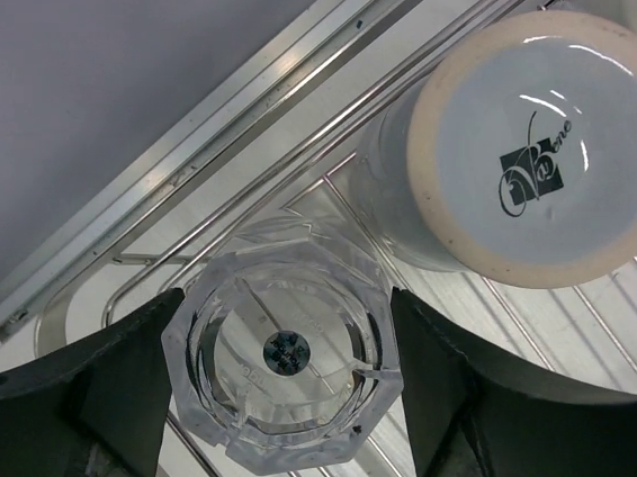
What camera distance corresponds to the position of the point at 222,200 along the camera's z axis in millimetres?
229

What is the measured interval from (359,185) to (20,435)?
184mm

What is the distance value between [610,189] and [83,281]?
243mm

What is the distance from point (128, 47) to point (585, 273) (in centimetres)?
17.6

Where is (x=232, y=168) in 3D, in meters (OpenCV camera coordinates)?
(-0.045, -0.036, 0.228)

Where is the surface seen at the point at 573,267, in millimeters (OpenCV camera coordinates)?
(62, 7, 106)

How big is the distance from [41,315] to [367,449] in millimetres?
197

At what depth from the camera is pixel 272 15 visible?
219 millimetres

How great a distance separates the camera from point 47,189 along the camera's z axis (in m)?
0.218

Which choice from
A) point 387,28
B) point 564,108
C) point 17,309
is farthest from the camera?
point 17,309

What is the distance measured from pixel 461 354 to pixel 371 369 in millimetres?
34

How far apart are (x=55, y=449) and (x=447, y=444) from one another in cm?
7.5

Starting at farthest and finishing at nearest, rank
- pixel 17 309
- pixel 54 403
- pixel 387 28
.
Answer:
pixel 17 309
pixel 387 28
pixel 54 403

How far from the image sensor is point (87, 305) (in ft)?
0.781

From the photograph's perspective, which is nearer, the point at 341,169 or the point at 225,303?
the point at 225,303

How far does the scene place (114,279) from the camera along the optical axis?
236mm

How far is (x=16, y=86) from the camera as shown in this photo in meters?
0.150

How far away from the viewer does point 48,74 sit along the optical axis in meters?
0.156

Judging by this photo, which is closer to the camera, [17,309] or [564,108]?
[564,108]

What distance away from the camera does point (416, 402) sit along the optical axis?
0.117 m

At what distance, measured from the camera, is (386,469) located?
23.6cm

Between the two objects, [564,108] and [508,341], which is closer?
[564,108]

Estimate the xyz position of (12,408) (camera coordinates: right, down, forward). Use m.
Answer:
(-0.044, 0.025, 0.061)
